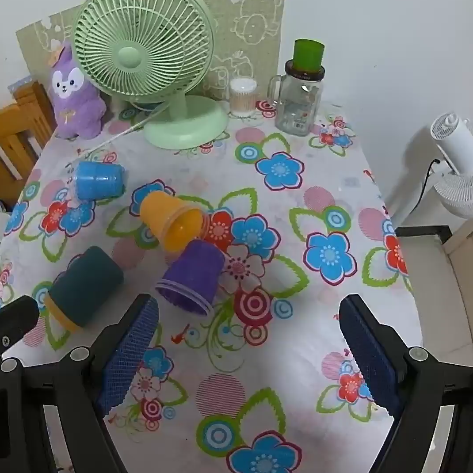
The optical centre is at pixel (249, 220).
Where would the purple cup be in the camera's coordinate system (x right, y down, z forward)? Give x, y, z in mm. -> (-60, 56, 286)
